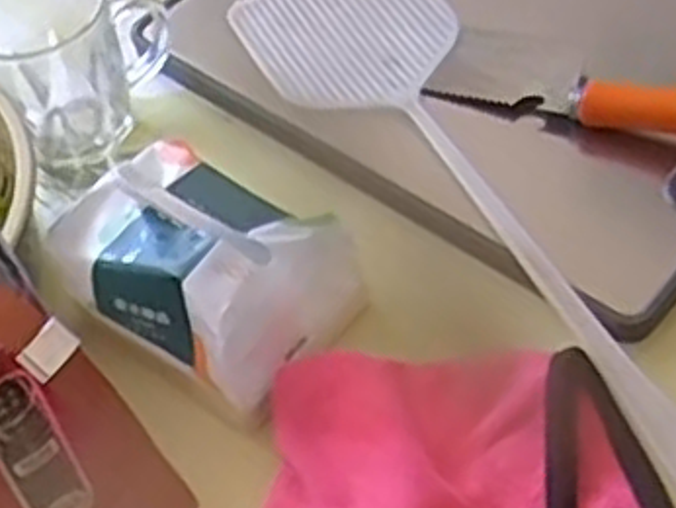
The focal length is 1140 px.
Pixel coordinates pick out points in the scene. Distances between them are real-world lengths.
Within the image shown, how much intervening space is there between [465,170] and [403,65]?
3.43 inches

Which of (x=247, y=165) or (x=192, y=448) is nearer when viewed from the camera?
(x=192, y=448)

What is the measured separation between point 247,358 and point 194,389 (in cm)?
4.3

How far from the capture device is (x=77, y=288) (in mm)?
534

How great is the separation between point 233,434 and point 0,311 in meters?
0.192

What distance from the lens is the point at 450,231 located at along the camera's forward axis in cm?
55.5

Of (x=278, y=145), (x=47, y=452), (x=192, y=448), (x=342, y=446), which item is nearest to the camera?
(x=47, y=452)

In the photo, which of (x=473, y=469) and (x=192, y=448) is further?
(x=192, y=448)

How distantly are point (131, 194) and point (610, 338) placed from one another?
225 mm

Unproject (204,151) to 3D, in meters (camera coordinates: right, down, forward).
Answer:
(-0.075, -0.058, 0.649)

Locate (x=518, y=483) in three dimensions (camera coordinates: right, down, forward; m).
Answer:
(0.075, 0.095, 0.469)

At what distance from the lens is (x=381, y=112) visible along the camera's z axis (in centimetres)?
60.3

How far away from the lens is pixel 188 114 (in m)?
0.650

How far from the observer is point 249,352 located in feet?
1.622

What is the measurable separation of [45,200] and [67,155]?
0.091ft

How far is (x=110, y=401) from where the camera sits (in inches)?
15.48

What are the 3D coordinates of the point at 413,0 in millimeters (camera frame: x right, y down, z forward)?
(43, -143, 642)

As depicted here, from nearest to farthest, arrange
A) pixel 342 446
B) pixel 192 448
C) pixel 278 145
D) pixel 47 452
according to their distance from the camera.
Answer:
pixel 47 452 → pixel 342 446 → pixel 192 448 → pixel 278 145

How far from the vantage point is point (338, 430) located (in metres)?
0.473

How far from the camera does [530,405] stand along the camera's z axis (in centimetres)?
47.8

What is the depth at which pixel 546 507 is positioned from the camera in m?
0.461

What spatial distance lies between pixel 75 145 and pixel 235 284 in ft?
0.615
